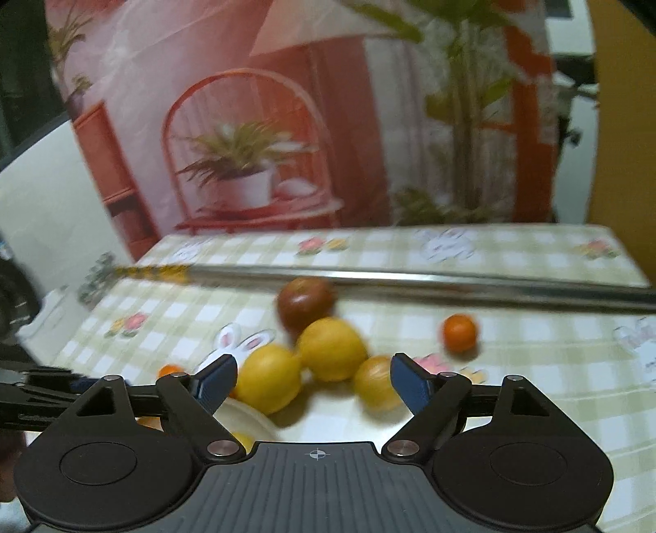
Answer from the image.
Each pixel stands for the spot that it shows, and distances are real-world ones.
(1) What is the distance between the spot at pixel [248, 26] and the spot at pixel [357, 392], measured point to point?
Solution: About 0.648 meters, straight-line.
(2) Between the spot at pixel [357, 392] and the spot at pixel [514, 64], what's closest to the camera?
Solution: Pretty sure it's the spot at pixel [357, 392].
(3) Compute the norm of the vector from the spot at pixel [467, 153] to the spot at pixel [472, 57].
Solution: I get 0.202 meters.
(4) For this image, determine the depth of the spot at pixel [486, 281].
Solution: Somewhere near 0.288 meters.
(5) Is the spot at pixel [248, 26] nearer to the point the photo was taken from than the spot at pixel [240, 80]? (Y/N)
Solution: Y
